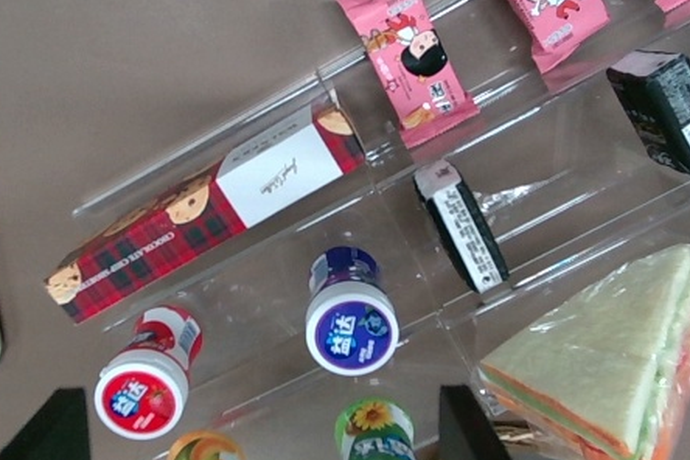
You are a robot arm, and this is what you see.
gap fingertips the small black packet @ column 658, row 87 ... 29.8 centimeters
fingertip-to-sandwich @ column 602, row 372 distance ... 22.2 centimeters
